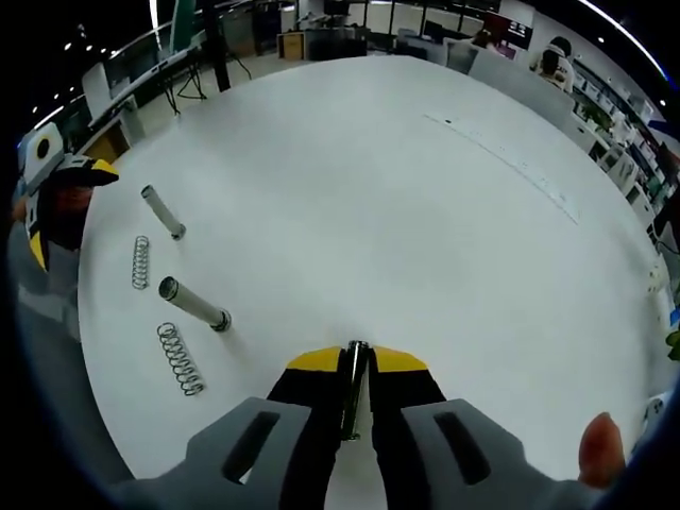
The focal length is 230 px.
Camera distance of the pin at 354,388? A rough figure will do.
0.10 m.

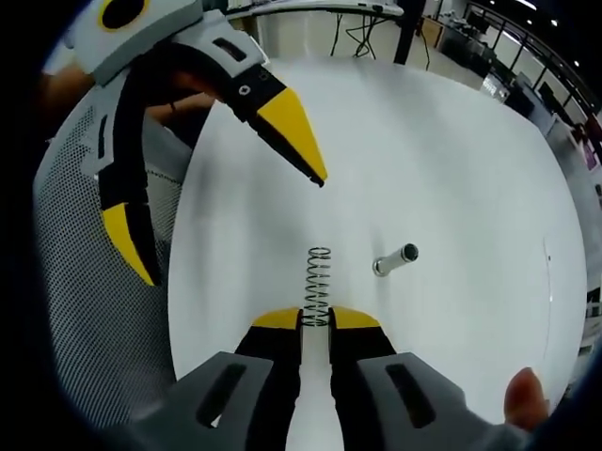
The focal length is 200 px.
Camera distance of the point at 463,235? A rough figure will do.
0.17 m.

